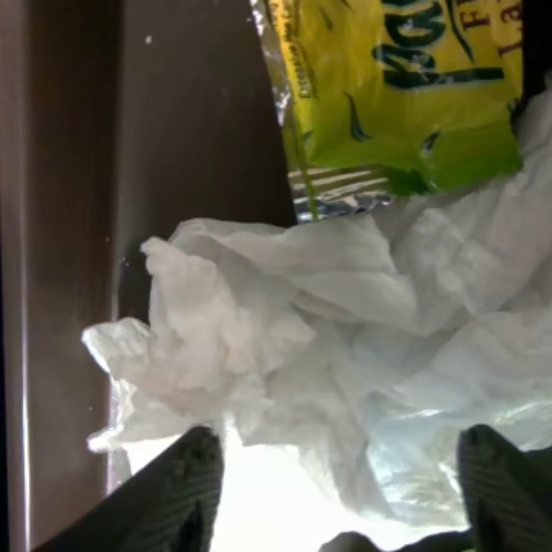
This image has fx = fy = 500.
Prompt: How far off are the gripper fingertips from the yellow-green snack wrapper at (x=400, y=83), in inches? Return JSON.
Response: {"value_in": 2.7}

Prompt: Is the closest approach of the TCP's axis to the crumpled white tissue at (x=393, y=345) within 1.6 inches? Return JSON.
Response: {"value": true}

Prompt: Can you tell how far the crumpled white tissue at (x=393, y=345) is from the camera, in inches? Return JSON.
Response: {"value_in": 3.6}

